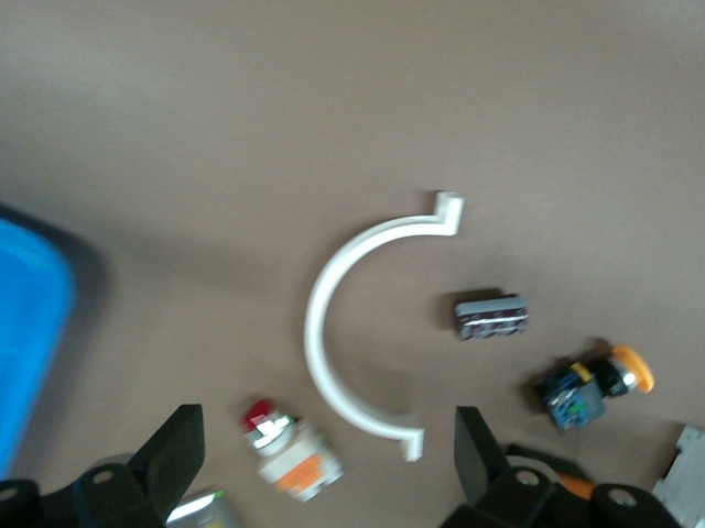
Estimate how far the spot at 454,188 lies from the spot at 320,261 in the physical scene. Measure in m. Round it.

0.11

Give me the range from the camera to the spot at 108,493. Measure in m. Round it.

0.10

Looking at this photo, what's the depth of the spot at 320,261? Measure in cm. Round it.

30

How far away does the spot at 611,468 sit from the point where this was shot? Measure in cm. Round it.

37

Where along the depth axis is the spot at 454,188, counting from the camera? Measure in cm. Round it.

30

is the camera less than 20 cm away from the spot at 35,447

no

